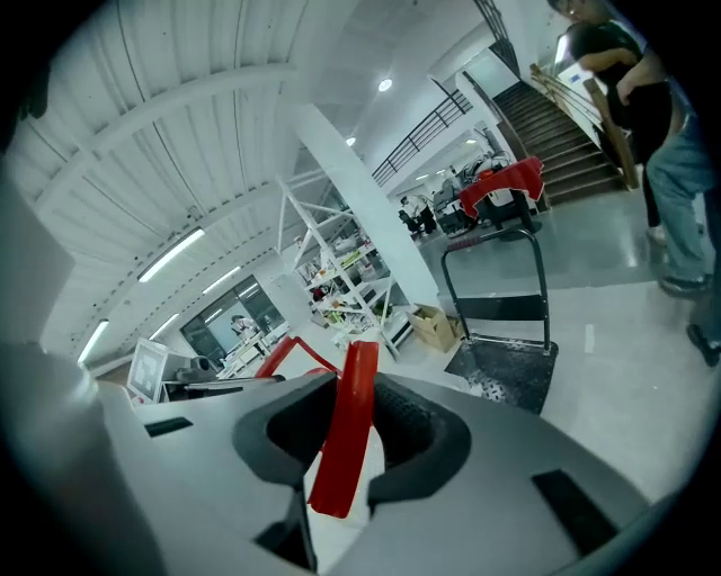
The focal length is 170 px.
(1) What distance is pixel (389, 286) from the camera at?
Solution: approx. 1.640 metres
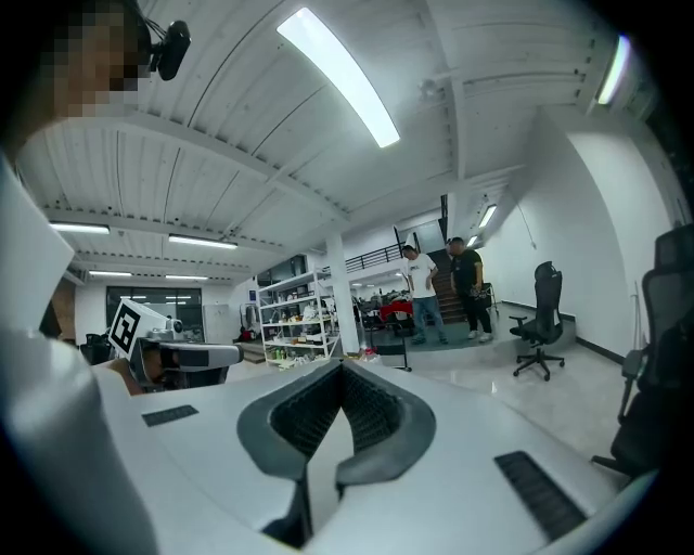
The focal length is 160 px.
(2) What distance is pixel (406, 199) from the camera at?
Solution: approx. 2.392 metres
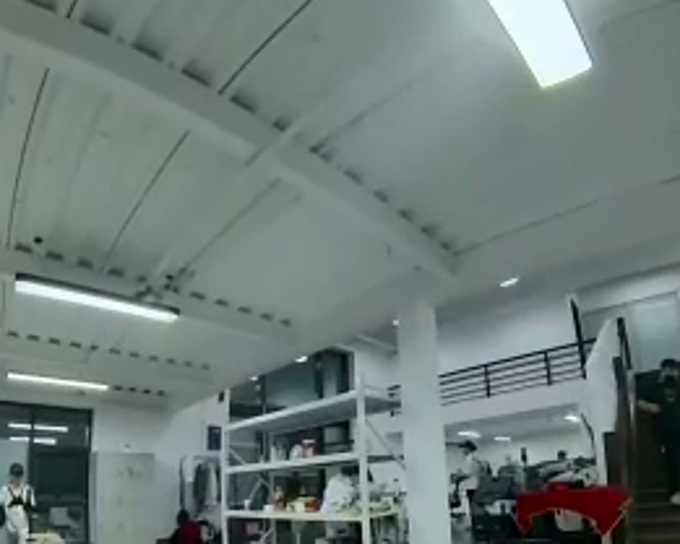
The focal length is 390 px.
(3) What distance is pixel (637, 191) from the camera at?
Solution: approx. 2.135 metres
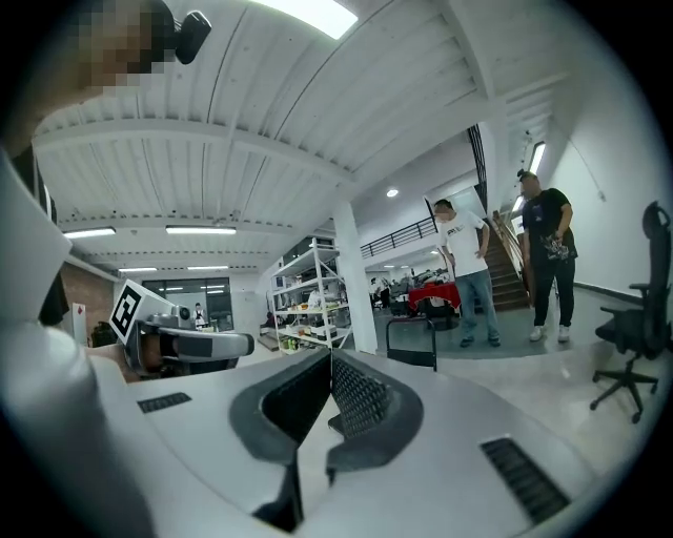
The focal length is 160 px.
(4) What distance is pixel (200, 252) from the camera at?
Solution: approx. 3.709 metres
